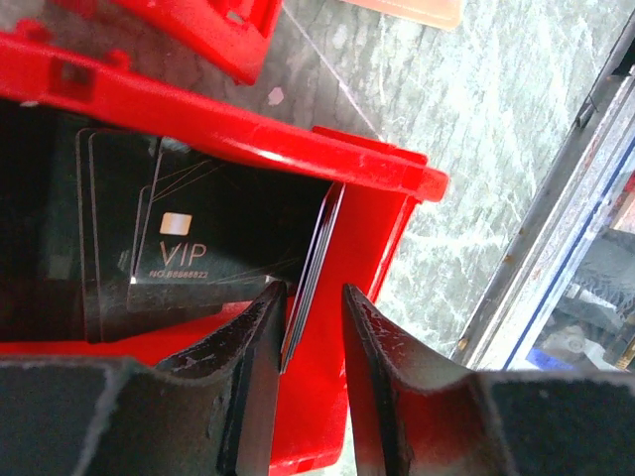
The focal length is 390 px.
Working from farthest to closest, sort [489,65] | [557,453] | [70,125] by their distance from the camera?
1. [489,65]
2. [70,125]
3. [557,453]

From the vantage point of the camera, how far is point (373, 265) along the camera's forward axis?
0.530 feet

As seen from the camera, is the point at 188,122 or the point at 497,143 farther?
the point at 497,143

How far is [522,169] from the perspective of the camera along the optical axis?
274 millimetres

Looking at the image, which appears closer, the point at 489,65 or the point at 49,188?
the point at 49,188

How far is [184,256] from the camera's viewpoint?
162mm

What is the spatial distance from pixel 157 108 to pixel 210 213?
8.8 centimetres

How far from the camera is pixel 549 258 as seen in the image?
0.340 metres

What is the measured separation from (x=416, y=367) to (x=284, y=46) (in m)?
0.140

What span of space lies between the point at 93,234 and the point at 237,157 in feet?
0.254

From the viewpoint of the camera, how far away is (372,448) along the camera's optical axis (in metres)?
0.081

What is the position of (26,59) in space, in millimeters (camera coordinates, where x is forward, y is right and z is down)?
(64, -48, -30)

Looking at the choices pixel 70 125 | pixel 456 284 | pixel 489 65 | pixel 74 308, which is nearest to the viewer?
pixel 70 125

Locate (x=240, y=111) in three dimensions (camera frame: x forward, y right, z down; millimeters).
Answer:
(86, -17, -29)

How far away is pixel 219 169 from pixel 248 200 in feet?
0.063

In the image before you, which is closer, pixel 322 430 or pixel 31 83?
pixel 31 83

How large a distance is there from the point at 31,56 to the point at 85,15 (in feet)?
0.264

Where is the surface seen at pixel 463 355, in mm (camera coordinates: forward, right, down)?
(335, 128, 100)

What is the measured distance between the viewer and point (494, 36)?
0.215m

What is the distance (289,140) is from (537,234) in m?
0.295

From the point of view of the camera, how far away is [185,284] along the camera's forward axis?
16.8cm

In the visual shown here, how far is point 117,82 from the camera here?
0.233 ft

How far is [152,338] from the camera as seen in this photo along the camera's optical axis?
0.544ft
